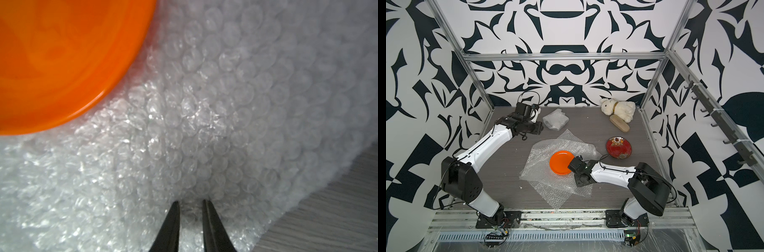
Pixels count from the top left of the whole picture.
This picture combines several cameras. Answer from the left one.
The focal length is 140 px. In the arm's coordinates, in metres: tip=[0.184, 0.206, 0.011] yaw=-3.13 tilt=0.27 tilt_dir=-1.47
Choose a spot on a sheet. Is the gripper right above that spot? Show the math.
Sheet: at (218, 109)
Where the gripper would land: (198, 206)
Offset right in the picture ~ 0.011 m
Offset up in the picture ~ 0.061 m
Picture right, in the arm's axes = (cos(yaw), sin(yaw)) = (cos(-3.13), sin(-3.13)) = (-1.000, -0.012)
Picture up, in the arm's axes = (-sin(yaw), cos(yaw)) = (0.012, -1.000)
Move = offset right * picture right + offset up * picture up = 0.011 * (-1.000, -0.012) + 0.061 * (0.012, -1.000) = (-0.010, -0.061) m
Target = tip + move = (0.184, 0.206) + (-0.010, -0.061) = (0.174, 0.145) m
Distance to move = sqrt((-0.010)**2 + (-0.061)**2) = 0.062 m
Lined up (within 0.02 m)? 0.062 >= 0.02, so no
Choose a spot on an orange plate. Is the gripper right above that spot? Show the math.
Orange plate: at (54, 60)
Where the gripper would land: (198, 206)
Offset right in the picture ~ -0.073 m
Offset up in the picture ~ 0.084 m
Picture right, in the arm's axes = (cos(yaw), sin(yaw)) = (cos(-3.13), sin(-3.13)) = (-1.000, -0.012)
Picture up, in the arm's axes = (-sin(yaw), cos(yaw)) = (0.012, -1.000)
Move = offset right * picture right + offset up * picture up = -0.073 * (-1.000, -0.012) + 0.084 * (0.012, -1.000) = (0.074, -0.083) m
Target = tip + move = (0.184, 0.206) + (0.074, -0.083) = (0.258, 0.123) m
Distance to move = sqrt(0.074**2 + (-0.083)**2) = 0.111 m
Lined up (within 0.02 m)? 0.111 >= 0.02, so no
